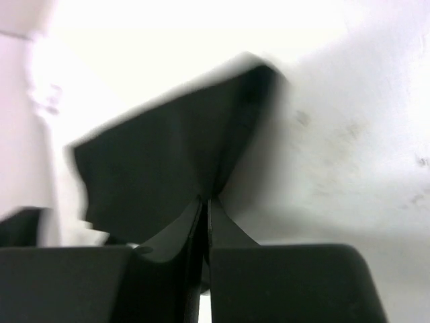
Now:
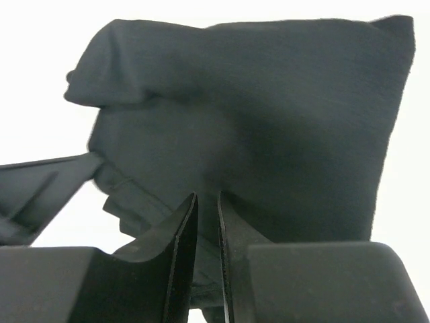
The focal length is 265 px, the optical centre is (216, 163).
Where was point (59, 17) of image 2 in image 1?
[86, 120]
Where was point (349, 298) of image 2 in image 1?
on the gripper
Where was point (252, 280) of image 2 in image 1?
on the gripper
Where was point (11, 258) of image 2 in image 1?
on the gripper
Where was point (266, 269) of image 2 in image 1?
on the gripper
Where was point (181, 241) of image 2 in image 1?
on the gripper
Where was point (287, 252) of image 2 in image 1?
on the gripper
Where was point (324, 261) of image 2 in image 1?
on the gripper
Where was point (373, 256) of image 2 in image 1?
on the gripper
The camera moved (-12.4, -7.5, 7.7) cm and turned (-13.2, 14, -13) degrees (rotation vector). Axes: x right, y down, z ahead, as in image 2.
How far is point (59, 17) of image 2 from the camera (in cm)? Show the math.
Same point in image 1: (86, 120)
Lens distortion: small
With the camera's turn undone = (86, 120) rotated by (13.2, -14, 13) degrees = (1, -6)
Disparity in x = 1 − 59 = -58 px
Pixels from centre = 1 − 216 = -215 px
Depth = (focal length × move right − pixels from centre × move ahead) / disparity = (265 × (-12.4) − (-215) × 7.7) / (-58) = (-3286 − (-1655.5)) / (-58) = -1630.5 / (-58) = 28.1 cm
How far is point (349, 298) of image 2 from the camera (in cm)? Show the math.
Same point in image 1: it moves with the camera, so can't triangulate
Depth ≈ 2.9 cm
